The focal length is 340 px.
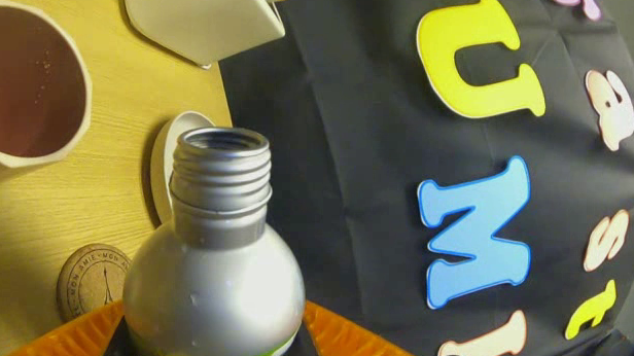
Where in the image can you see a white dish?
[168, 157]

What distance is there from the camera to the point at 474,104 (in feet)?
2.25

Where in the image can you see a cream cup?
(10, 84)

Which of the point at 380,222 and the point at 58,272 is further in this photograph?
the point at 380,222

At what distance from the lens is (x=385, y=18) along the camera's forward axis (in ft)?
2.25

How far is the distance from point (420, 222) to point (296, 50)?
0.50 meters

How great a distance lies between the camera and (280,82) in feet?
2.31

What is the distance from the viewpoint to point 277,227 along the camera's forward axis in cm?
72.6

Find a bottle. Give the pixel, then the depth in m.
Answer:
[214, 291], 0.087 m

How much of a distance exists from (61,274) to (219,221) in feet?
0.68

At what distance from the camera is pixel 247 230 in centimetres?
9.3

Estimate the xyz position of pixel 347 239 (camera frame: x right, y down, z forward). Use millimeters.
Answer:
(70, 149, 719)

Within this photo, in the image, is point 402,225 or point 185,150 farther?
point 402,225

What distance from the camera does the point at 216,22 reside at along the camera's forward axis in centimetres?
39.5

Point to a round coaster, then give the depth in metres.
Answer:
[92, 280], 0.217 metres

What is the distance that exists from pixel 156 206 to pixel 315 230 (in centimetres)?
43.9

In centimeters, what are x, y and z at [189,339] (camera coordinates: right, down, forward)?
(-3.4, 5.5, 8.4)

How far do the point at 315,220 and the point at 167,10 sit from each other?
0.54m

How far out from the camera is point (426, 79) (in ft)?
2.26

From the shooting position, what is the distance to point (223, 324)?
86 millimetres
